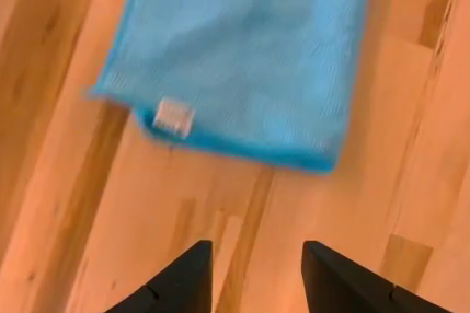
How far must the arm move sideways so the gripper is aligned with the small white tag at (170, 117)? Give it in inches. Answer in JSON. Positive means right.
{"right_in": -1.9}
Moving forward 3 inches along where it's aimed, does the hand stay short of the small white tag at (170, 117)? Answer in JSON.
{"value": true}
